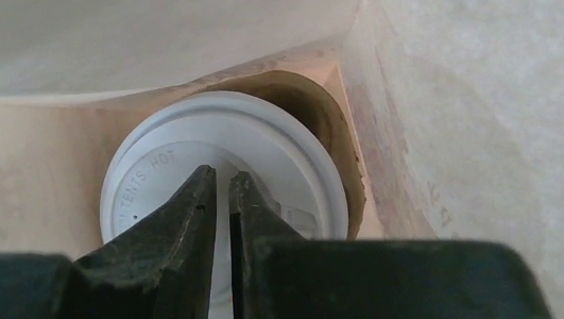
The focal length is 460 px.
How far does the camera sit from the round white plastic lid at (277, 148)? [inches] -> Looks like 4.2 in.
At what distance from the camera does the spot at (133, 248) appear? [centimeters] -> It's about 8.1 cm away.
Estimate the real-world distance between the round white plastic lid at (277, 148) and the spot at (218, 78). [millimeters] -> 38 mm
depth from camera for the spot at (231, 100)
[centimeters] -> About 10.5 cm.
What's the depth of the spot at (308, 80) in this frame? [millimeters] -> Somewhere near 129 mm.
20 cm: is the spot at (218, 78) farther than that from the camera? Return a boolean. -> False
